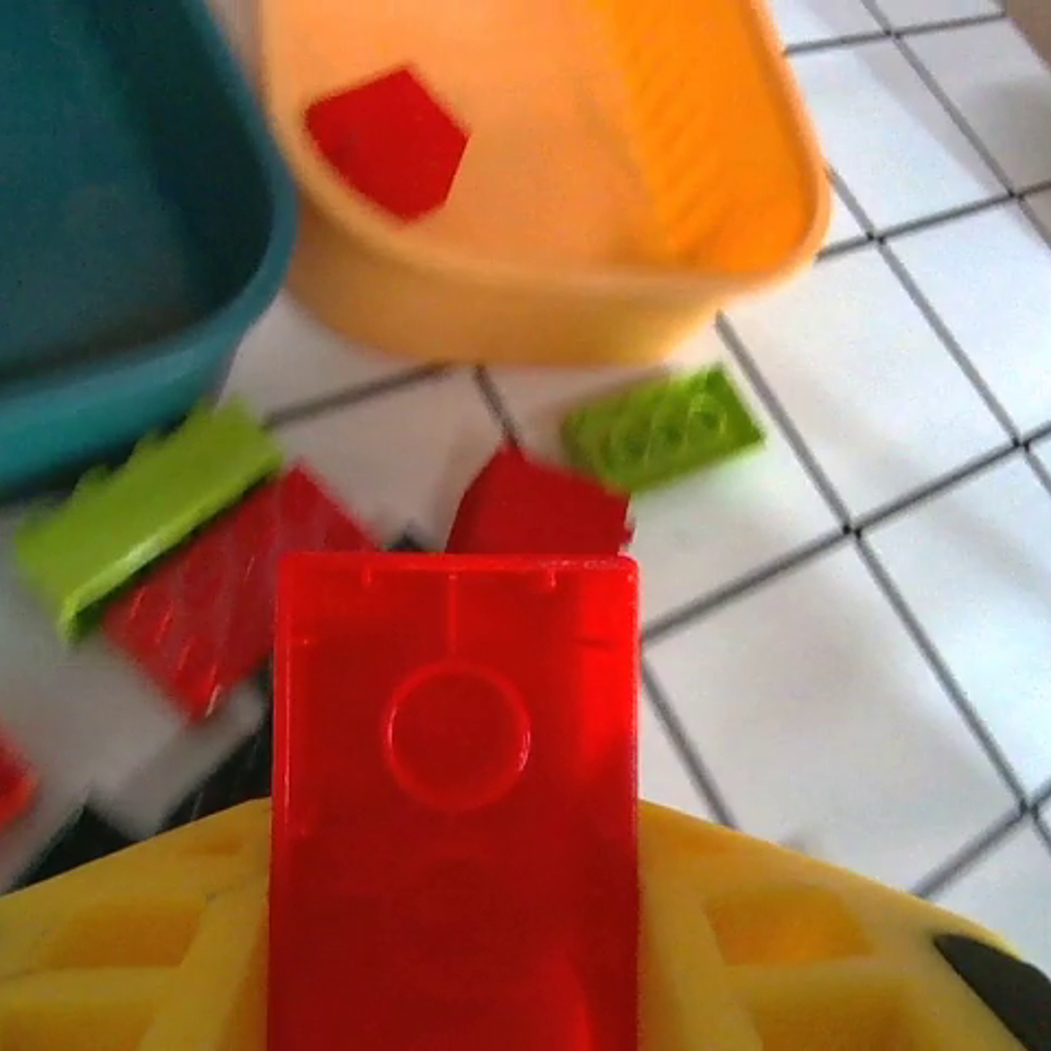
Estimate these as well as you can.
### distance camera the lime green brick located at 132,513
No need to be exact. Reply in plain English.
Estimated at 8 in.

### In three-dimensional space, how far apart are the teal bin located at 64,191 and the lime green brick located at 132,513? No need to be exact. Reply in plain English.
About 5 in.

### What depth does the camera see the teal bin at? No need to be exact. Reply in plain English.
The camera is 10 in from the teal bin.

